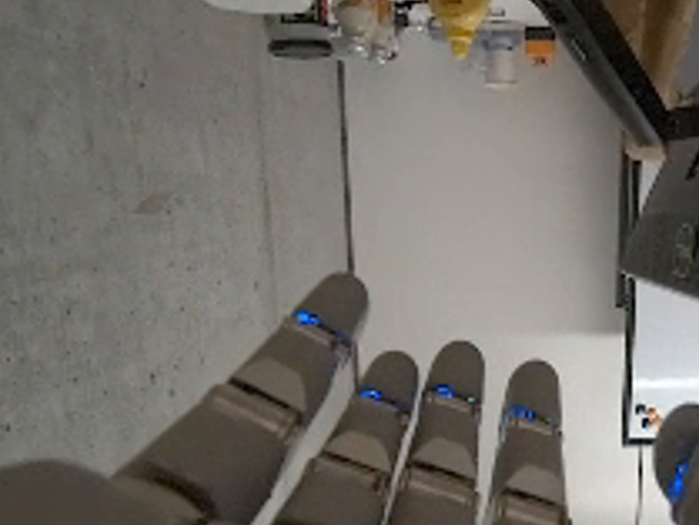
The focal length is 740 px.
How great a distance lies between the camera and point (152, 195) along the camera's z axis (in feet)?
3.430

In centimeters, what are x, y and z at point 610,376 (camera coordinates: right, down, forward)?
(78.3, 31.0, 213.6)

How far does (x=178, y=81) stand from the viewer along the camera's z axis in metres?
1.148

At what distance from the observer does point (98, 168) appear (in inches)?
36.30

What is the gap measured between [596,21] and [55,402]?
62.2cm

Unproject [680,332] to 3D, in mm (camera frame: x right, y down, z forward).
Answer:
(873, 159, 1840)

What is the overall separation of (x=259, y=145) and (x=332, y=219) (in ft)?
2.042

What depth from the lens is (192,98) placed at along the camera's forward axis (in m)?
1.200

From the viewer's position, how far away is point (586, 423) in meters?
2.160

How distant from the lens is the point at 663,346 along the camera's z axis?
73.02 inches

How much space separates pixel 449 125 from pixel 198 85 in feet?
3.602

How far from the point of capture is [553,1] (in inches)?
28.67

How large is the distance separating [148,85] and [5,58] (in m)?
0.288

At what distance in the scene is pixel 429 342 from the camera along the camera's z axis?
2239 millimetres

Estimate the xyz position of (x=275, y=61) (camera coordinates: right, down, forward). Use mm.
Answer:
(-116, -346, 1640)

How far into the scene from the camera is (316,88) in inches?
78.38

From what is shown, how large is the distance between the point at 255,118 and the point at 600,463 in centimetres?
137.8

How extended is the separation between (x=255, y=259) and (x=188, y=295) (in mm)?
325
